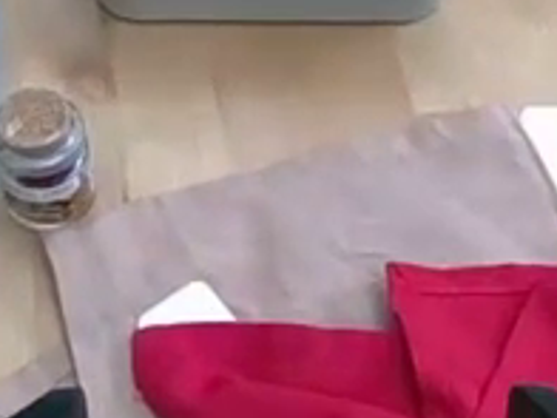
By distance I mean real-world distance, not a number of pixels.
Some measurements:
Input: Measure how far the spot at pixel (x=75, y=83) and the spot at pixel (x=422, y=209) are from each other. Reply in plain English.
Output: From the spot at pixel (x=75, y=83) to the spot at pixel (x=422, y=209) it is 18.0 cm.
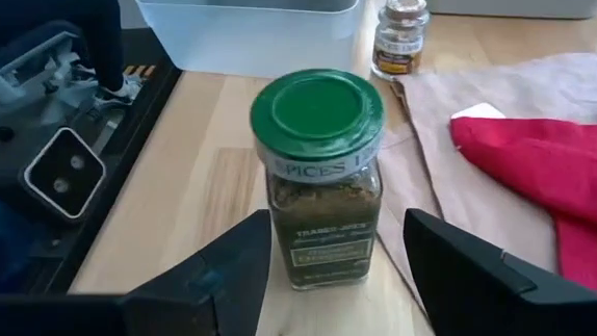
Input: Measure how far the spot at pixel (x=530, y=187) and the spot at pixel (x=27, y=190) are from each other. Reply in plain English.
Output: From the spot at pixel (x=530, y=187) to the spot at pixel (x=27, y=190) it is 27.5 cm.
